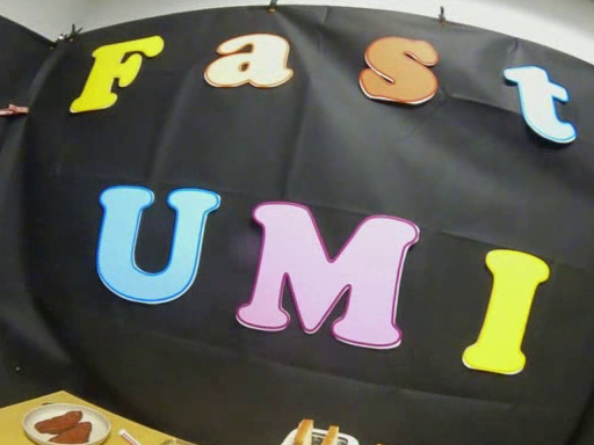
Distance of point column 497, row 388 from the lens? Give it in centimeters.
Estimated at 66.5 centimeters.
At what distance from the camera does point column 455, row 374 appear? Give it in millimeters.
Point column 455, row 374 sits about 685 millimeters away.
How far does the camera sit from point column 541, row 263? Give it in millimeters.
Roughly 713 millimeters.
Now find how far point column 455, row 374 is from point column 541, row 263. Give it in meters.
Somewhere around 0.340 meters.
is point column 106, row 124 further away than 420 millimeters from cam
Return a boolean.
True
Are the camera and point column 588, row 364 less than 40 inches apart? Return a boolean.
True
